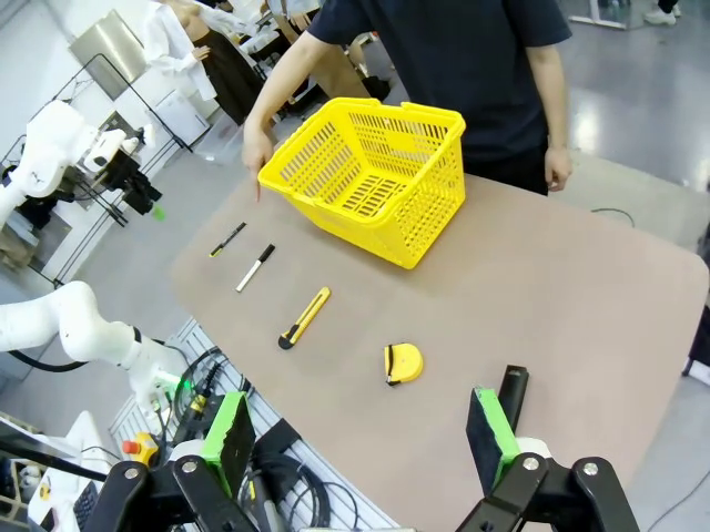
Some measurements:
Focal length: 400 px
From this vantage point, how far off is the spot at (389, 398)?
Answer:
about 61.0 centimetres
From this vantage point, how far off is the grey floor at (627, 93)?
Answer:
about 187.6 centimetres
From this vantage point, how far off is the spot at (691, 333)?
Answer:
about 43.9 centimetres
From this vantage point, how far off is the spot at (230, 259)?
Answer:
about 98.3 centimetres
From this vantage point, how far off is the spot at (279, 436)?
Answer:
about 80.7 centimetres
